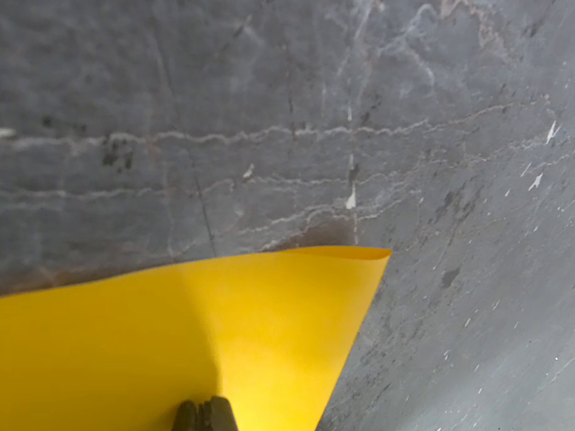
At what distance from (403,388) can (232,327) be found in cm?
14.2

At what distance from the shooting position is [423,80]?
0.345ft

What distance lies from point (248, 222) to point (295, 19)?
0.117 ft

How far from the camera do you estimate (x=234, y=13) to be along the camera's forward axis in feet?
0.196

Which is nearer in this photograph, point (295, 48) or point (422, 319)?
point (295, 48)

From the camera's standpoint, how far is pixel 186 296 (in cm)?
7.6

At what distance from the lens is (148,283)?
0.225ft

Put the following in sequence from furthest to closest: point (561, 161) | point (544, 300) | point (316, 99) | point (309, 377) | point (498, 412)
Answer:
point (498, 412) → point (544, 300) → point (561, 161) → point (309, 377) → point (316, 99)

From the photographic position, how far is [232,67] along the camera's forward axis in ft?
0.208

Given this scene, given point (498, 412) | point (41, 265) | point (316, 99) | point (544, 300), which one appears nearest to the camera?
point (41, 265)

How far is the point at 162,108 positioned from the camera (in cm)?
5.7

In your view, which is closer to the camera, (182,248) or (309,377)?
(182,248)

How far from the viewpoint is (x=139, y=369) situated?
76 mm

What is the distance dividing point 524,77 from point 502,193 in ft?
0.161

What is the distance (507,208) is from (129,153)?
17.8 centimetres

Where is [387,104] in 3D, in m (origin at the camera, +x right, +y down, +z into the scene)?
(0.021, -0.024, 0.099)

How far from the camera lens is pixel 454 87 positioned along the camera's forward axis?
118 mm

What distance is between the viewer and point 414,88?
10.4 cm

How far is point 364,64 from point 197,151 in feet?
0.135

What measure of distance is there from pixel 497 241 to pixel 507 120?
7.0 cm

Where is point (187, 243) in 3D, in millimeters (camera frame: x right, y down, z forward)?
(-19, 5, 72)

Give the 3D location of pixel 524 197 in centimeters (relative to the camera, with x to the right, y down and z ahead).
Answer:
(10.0, -0.8, 20.5)

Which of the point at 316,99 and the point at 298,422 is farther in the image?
the point at 298,422
